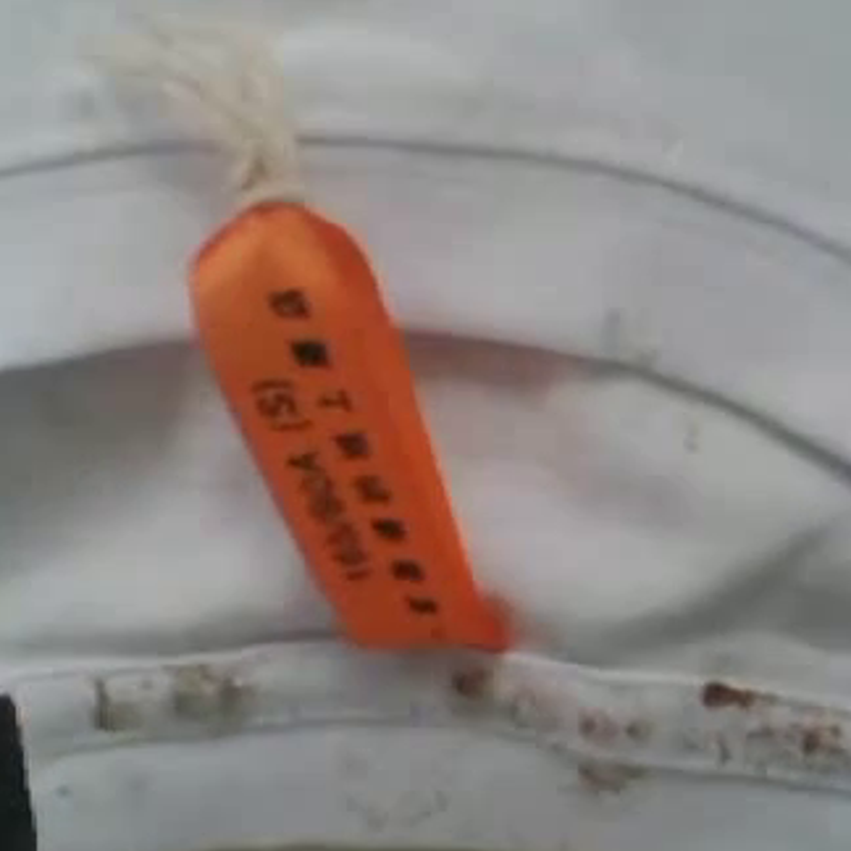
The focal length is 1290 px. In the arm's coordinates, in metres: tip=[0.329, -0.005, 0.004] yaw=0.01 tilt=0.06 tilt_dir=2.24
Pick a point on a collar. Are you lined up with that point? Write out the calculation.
Collar: pixel (521, 773)
Going straight down, the gripper lands at: (511, 664)
Offset right in the picture ≈ 0.002 m
Offset up in the picture ≈ -0.014 m
Picture right, in the arm's axes = (cos(yaw), sin(yaw)) = (cos(0.01), sin(0.01)) = (1.000, 0.010)
Picture up, in the arm's axes = (-sin(yaw), cos(yaw)) = (-0.010, 1.000)
Move = offset right · picture right + offset up · picture up = 0.002 · (1.000, 0.010) + (-0.014) · (-0.010, 1.000) = (0.002, -0.014) m
Goal = tip + move = (0.329, -0.005) + (0.002, -0.014) = (0.331, -0.019) m
Distance to move = √(0.002² + (-0.014)²) = 0.014 m
Lined up (within 0.02 m)? 0.014 < 0.02, so yes
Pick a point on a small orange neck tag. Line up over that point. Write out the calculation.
Small orange neck tag: pixel (324, 429)
Going straight down, the gripper lands at: (511, 664)
Offset right in the picture ≈ -0.017 m
Offset up in the picture ≈ 0.031 m
Picture right, in the arm's axes = (cos(yaw), sin(yaw)) = (cos(0.01), sin(0.01)) = (1.000, 0.010)
Picture up, in the arm's axes = (-sin(yaw), cos(yaw)) = (-0.010, 1.000)
Move = offset right · picture right + offset up · picture up = -0.017 · (1.000, 0.010) + 0.031 · (-0.010, 1.000) = (-0.017, 0.031) m
Goal = tip + move = (0.329, -0.005) + (-0.017, 0.031) = (0.312, 0.026) m
Distance to move = √((-0.017)² + 0.031²) = 0.035 m
Already lined up (within 0.02 m)? 0.035 ≥ 0.02, so no
